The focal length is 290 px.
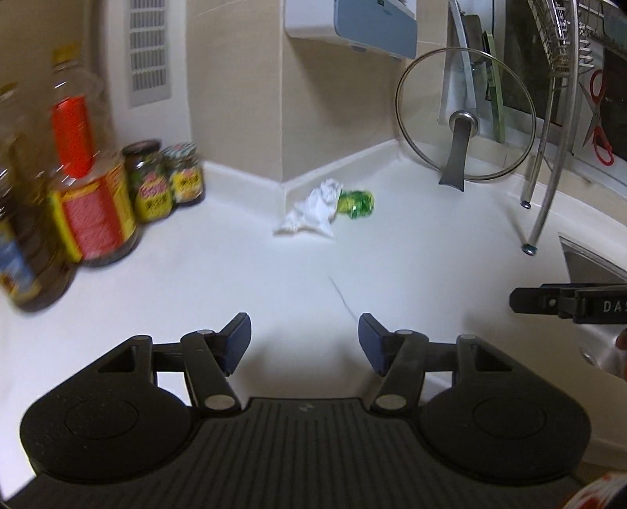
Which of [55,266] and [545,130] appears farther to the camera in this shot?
[545,130]

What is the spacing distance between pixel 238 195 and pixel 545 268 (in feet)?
1.691

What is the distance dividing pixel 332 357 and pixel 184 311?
15.8 centimetres

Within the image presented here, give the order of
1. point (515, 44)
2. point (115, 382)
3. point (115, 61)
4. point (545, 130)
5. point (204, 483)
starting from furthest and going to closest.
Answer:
1. point (515, 44)
2. point (545, 130)
3. point (115, 61)
4. point (115, 382)
5. point (204, 483)

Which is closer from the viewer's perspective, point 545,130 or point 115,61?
point 115,61

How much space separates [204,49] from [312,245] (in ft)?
1.184

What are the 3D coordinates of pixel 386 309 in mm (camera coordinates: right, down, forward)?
(83, 65, 293)

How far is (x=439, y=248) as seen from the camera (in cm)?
39.0

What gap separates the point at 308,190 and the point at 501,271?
31.0 cm

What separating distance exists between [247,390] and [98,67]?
48.4 cm

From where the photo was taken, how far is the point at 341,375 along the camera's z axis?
228 mm

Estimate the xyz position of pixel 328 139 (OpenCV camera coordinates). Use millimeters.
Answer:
(37, -176, 455)

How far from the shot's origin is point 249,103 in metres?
0.371

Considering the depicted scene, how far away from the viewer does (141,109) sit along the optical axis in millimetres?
389

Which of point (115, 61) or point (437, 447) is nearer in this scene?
point (437, 447)

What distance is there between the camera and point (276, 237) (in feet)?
1.313

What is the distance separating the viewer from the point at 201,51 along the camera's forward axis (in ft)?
1.239

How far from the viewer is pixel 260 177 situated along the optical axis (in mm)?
425

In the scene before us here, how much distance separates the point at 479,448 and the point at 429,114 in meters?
0.764

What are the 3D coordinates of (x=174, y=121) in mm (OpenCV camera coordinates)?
(-236, -226, 451)

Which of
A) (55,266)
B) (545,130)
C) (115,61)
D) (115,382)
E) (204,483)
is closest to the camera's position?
(204,483)

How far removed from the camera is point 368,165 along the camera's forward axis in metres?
0.586

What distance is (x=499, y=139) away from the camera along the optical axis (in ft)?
1.859
